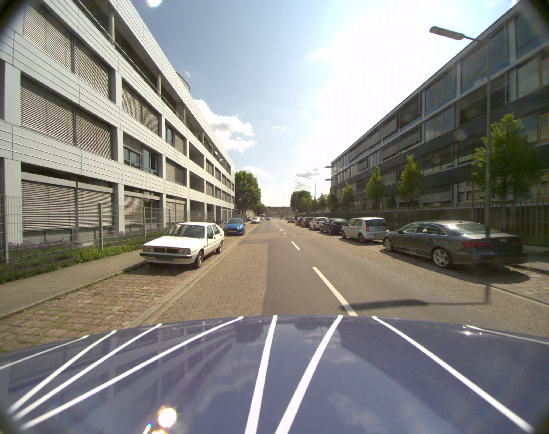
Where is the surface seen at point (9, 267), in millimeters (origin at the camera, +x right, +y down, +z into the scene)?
(-6031, 1091, 4371)

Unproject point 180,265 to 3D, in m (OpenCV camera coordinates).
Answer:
(-2.72, 1.31, 5.51)

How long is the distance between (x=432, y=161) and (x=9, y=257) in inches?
1139

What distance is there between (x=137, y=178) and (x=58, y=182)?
4.83 m

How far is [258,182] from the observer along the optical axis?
56.9 meters

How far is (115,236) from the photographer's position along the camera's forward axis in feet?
29.6

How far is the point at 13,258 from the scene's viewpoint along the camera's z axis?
14.6 feet

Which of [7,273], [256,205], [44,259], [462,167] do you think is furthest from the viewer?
[256,205]

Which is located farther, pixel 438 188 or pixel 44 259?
pixel 438 188

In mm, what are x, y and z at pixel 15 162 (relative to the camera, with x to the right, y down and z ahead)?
(-8965, -1961, 6640)

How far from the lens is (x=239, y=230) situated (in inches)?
618

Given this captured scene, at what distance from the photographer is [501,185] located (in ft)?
28.3

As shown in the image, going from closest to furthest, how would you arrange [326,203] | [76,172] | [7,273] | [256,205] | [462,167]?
[7,273], [76,172], [462,167], [326,203], [256,205]

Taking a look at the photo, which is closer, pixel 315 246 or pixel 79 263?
pixel 79 263

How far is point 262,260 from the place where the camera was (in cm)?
734

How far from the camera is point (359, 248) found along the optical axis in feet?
31.9

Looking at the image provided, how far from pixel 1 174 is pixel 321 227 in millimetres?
18588

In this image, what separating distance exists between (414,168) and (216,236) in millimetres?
14392

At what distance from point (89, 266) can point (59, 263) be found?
80 cm

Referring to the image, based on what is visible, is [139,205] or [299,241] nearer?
[299,241]

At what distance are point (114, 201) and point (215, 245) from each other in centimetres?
791

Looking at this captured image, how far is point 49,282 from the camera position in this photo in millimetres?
4652

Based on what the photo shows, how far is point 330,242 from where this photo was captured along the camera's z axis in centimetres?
1158
